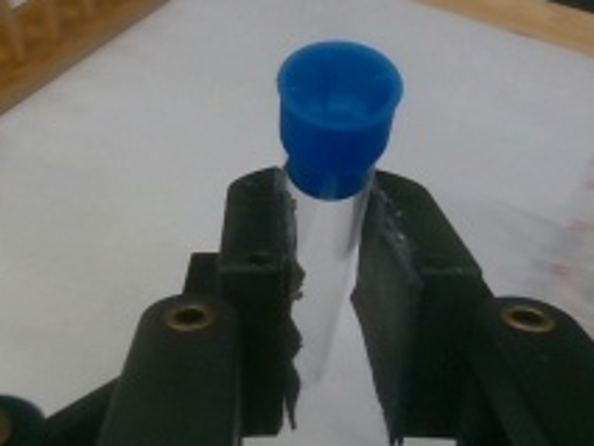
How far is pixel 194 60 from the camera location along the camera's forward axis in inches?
15.73

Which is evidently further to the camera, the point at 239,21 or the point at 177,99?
the point at 239,21

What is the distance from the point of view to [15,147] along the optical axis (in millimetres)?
338

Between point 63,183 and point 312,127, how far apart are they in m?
0.287

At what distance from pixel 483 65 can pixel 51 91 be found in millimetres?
283

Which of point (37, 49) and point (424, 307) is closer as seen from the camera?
point (424, 307)

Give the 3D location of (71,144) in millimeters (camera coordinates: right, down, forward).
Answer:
(-130, -45, 342)

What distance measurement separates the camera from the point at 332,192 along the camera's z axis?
0.254 ft

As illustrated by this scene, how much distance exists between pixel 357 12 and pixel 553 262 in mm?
240

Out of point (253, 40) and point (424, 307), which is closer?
point (424, 307)

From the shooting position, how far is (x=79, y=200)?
31.5 cm

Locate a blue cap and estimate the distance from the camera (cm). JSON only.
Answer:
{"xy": [337, 119], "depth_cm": 6.6}

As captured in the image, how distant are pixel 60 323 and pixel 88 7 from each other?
0.227 m

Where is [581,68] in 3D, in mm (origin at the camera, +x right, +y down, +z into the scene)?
(191, -104, 414)

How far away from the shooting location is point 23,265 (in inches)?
11.25

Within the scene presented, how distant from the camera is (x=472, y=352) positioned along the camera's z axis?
73 mm

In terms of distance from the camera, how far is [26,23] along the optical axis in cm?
39.0

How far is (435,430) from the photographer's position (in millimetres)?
83
